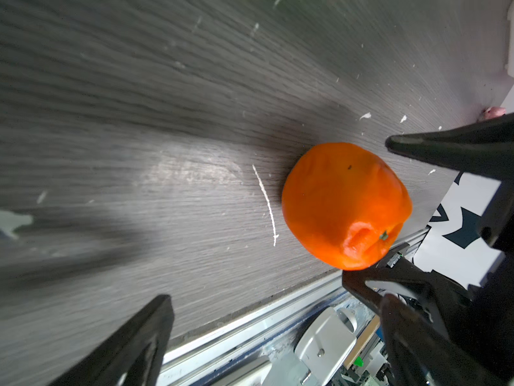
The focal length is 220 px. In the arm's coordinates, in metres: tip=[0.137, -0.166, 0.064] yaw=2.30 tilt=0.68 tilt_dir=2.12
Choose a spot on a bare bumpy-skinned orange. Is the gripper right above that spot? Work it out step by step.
Bare bumpy-skinned orange: at (347, 205)
Where the gripper would land: (215, 233)
Error right in the picture: about 0.052 m
Error up in the picture: about 0.027 m
Picture right, in the arm's axes = (cos(yaw), sin(yaw)) = (cos(2.30), sin(2.30)) = (-0.666, 0.746)
Picture up, in the arm's axes = (-sin(yaw), cos(yaw)) = (-0.746, -0.666)
Move = error right * picture right + error up * picture up = 0.052 * (-0.666, 0.746) + 0.027 * (-0.746, -0.666) = (-0.055, 0.021) m
Target = tip + move = (0.137, -0.166) + (-0.055, 0.021) = (0.082, -0.145) m
Length of the move = sqrt((-0.055)^2 + 0.021^2) = 0.059 m
Lined up (within 0.02 m)? 0.059 >= 0.02, so no
